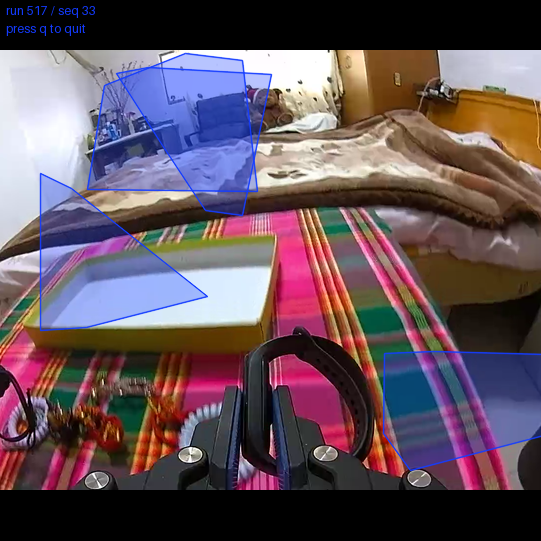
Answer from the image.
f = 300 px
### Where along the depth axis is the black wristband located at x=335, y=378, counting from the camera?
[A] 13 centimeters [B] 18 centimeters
[A]

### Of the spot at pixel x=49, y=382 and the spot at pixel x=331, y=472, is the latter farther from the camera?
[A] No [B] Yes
[A]

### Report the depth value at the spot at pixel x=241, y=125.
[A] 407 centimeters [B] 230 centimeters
[B]

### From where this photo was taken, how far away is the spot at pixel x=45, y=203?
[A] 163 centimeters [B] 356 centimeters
[A]

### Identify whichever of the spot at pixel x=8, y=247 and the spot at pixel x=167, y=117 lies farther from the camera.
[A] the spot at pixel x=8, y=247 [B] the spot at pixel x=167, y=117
[B]

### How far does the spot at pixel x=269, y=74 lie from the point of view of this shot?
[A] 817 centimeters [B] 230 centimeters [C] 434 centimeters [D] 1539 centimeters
[B]

